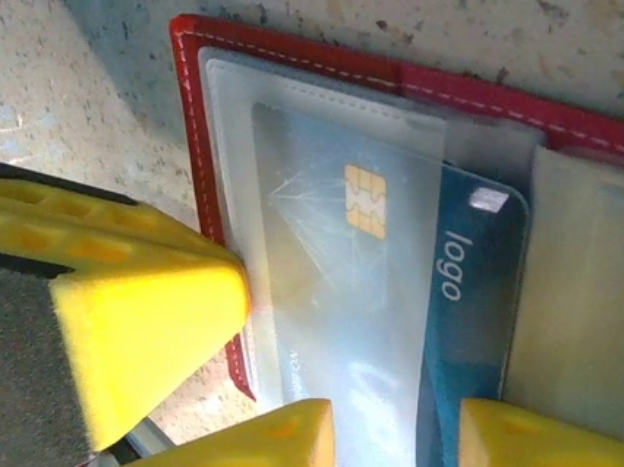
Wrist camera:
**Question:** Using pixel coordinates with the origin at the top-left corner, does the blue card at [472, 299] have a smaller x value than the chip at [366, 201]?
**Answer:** no

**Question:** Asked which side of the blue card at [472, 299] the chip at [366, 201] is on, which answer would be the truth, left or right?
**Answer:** left

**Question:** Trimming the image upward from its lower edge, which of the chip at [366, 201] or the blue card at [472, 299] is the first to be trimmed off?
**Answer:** the blue card

